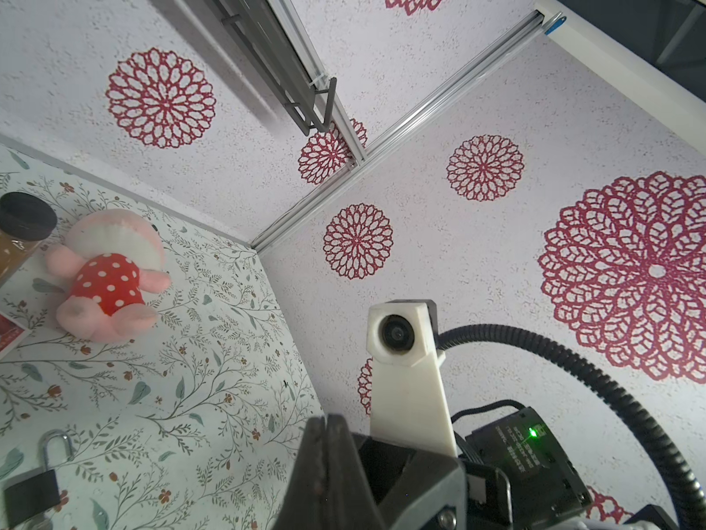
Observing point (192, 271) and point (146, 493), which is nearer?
point (146, 493)

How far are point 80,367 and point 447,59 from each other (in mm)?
909

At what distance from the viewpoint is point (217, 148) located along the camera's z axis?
24.04 inches

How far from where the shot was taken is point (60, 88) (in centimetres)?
39.2

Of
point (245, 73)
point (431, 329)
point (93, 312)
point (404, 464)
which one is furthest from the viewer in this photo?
point (245, 73)

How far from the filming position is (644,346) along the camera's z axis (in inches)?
24.55

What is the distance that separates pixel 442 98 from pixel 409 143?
0.13 meters

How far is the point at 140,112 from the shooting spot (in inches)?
18.79

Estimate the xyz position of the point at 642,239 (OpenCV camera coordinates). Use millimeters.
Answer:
(577, -49, 655)

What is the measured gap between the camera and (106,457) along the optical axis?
0.948ft

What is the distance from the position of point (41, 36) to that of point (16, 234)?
11.68 inches

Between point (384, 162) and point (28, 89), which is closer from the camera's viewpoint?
point (28, 89)

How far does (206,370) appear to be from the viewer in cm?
46.8

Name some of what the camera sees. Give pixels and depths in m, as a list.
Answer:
- padlock (31,490): 0.223 m

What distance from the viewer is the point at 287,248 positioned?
921 millimetres

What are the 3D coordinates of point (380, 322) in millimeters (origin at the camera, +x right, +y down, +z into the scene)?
(15, 33, 184)

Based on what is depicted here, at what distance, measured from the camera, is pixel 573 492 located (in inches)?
7.44

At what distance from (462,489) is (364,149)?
81.6cm
